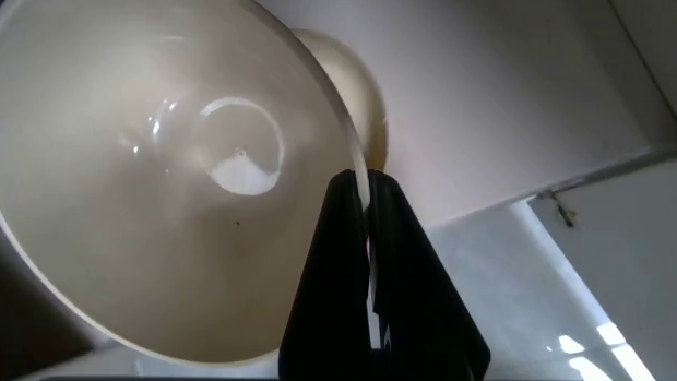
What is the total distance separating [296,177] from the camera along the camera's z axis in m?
0.178

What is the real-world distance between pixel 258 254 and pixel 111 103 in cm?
10.0

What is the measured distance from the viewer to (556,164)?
7.58 inches

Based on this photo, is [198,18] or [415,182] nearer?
[198,18]

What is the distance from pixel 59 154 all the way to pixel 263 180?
0.092m

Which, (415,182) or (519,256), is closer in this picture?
(415,182)

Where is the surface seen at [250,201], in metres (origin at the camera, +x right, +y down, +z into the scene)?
(-0.047, 0.006, 0.190)

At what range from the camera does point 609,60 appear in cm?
18.3

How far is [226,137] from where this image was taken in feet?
0.608

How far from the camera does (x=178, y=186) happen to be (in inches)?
7.44

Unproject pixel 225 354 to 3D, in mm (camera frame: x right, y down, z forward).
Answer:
(-48, 69, 150)

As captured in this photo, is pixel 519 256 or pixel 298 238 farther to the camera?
pixel 519 256

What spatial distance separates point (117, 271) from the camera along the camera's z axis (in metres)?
0.169

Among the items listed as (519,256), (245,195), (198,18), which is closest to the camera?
(198,18)

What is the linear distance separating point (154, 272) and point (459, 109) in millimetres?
188

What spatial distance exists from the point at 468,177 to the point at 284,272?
0.117 metres

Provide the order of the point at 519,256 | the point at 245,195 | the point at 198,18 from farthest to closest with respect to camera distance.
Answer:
the point at 519,256 → the point at 245,195 → the point at 198,18

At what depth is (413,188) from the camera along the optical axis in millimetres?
218

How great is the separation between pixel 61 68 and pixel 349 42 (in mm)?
162

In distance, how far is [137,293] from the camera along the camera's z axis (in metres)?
0.167

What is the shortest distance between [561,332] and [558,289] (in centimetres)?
6.2

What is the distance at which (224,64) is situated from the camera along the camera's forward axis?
163mm

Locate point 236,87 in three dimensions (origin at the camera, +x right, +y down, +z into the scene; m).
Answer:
(-0.049, -0.050, 0.172)
